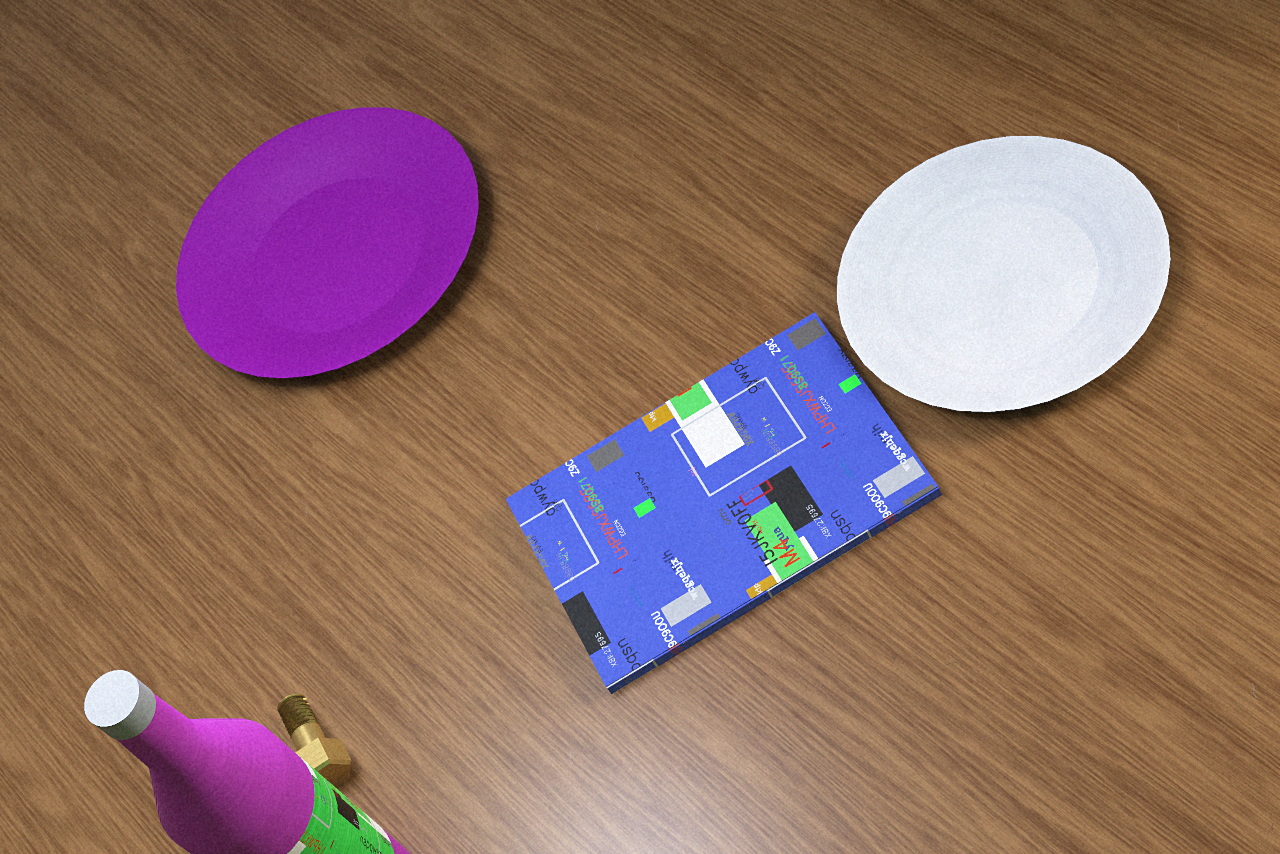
[INFO] the spot at <571, 502> depth (feet): 4.5
[INFO] the plate at <327, 242> distance to camera (feet): 5.1
[INFO] further back: the bottle at <230, 780> or the book at <719, 501>: book
[INFO] nearer the camera, the bolt at <314, 740> or the spot at <39, 8>: bolt at <314, 740>
[INFO] the spot at <202, 280> camera distance (feet): 5.1
